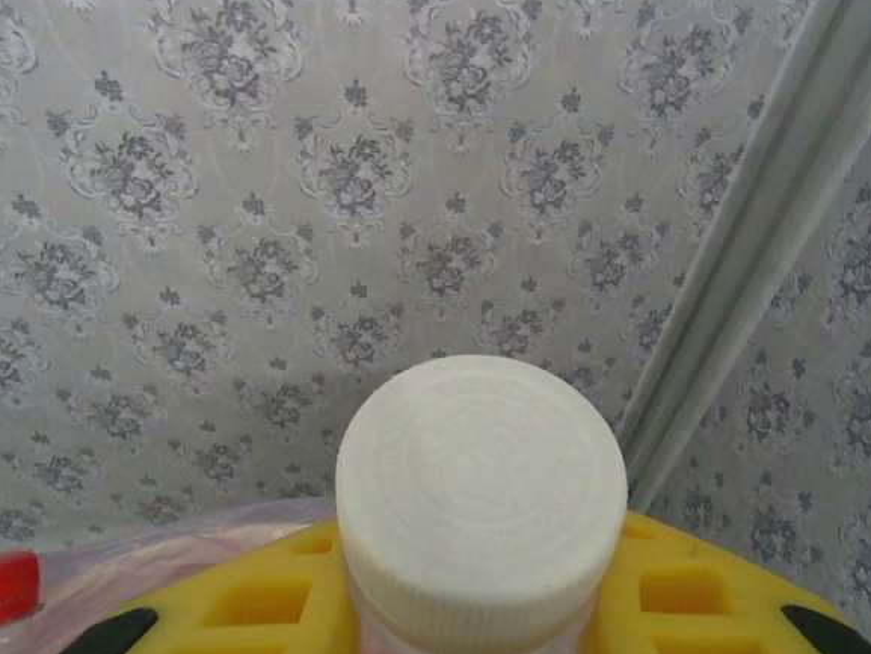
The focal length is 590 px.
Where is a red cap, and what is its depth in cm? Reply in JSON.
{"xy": [6, 577], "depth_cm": 18.4}
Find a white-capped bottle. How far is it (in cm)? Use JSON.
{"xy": [482, 488], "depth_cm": 6.7}
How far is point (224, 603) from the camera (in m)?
0.07
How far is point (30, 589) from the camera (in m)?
0.19
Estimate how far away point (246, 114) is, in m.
0.30
